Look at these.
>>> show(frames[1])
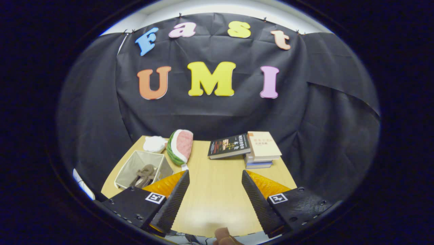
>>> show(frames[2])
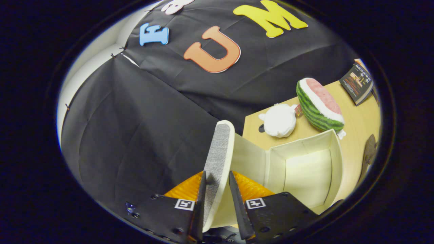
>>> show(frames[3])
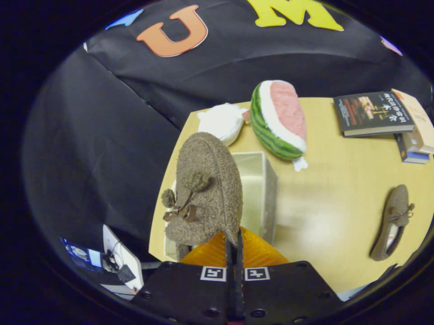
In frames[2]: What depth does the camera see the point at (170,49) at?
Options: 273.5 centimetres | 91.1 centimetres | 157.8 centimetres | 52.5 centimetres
52.5 centimetres
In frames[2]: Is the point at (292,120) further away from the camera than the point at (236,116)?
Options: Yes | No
No
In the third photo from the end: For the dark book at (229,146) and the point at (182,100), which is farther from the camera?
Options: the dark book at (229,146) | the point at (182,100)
the point at (182,100)
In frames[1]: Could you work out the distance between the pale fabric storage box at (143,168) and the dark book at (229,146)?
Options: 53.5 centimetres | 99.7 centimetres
53.5 centimetres
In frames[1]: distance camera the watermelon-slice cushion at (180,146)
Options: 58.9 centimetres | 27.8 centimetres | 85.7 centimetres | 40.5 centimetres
58.9 centimetres
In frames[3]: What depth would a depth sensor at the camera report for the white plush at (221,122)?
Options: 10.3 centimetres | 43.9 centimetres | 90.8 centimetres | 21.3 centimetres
43.9 centimetres
